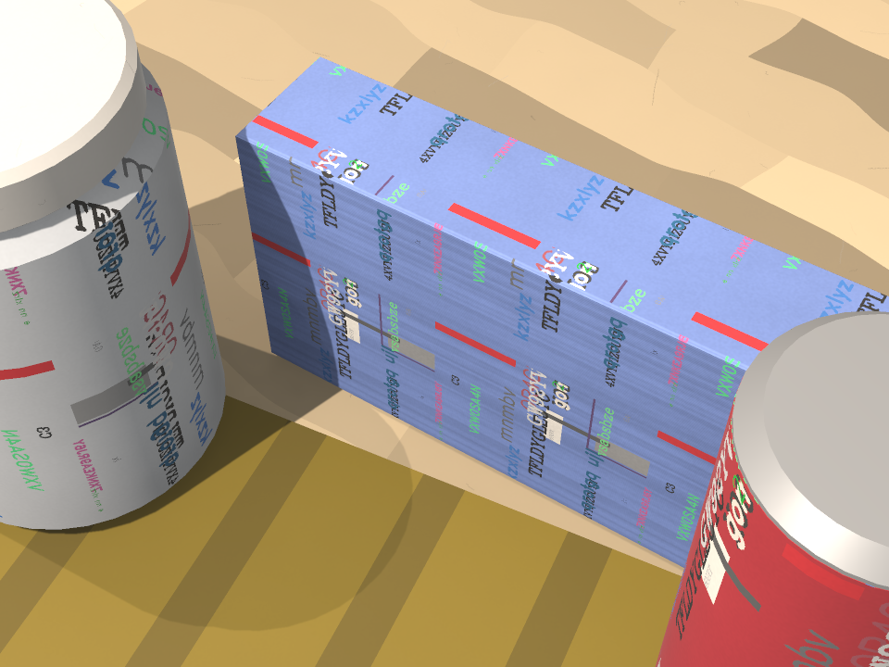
I need the actual distance from the box located at (514, 298) to the point at (829, 562), not the on-screen one. In m, please.
0.120
I need the actual distance from the point at (433, 380) to the point at (158, 207), not the on-screen one. In m, please.
0.090
I need the actual distance from the point at (513, 220) to the point at (327, 319), not the on-screen one. In m, please.
0.075
I need the actual distance from the point at (94, 483) to the point at (2, 323), not the on-screen one. In m, please.
0.065
